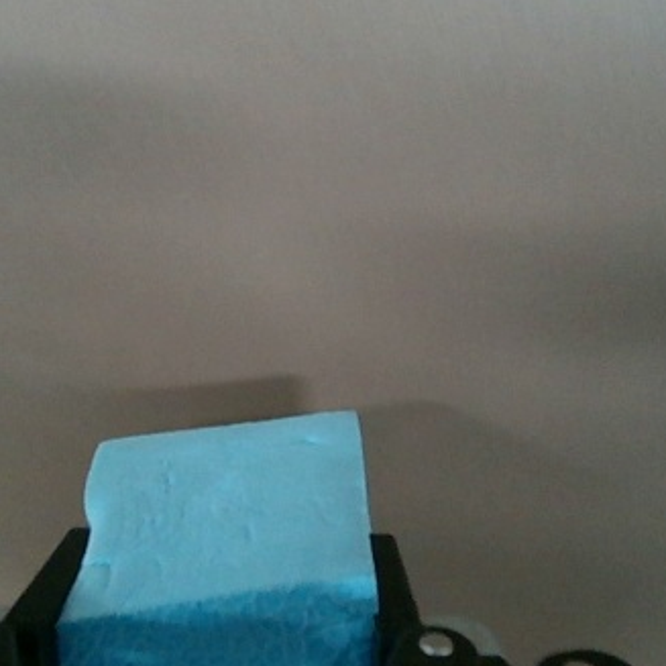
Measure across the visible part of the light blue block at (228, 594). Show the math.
True size ≈ 4.7 cm
Edges: (72, 594), (375, 594)
Apparent size = 375 - 72 = 303 px
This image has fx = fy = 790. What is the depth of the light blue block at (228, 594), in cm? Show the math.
Distance = focal length * true size / apparent size = 790 * 4.7 / 303 = 12.3 cm
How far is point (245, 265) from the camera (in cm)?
19.7
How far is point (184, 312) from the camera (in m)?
0.201
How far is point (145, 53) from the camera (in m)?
0.183
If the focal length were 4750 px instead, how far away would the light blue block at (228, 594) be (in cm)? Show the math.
Distance = focal length * true size / apparent size = 4750 * 4.7 / 303 = 73.7 cm
